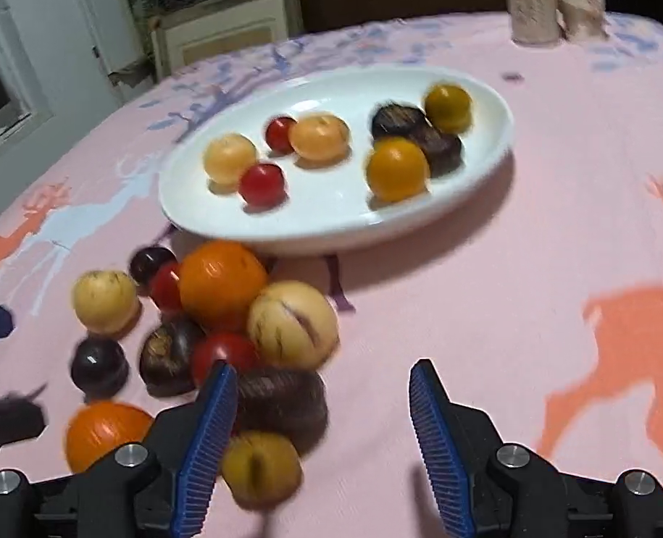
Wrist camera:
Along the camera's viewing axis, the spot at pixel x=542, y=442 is 5.7 in out.
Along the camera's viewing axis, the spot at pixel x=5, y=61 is 43.5 in out.
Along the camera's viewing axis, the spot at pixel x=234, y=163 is 12.2 in out.
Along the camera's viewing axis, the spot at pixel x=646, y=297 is 6.9 in out.
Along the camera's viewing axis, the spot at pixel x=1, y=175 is 44.0 in out.
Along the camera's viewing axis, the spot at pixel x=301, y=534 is 5.6 in out.
